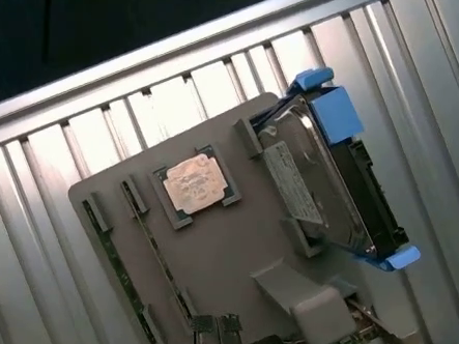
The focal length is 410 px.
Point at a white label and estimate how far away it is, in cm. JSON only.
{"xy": [284, 170], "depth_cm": 30.1}
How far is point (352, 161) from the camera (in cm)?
22.0
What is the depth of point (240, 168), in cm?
36.4
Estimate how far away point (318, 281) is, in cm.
36.5
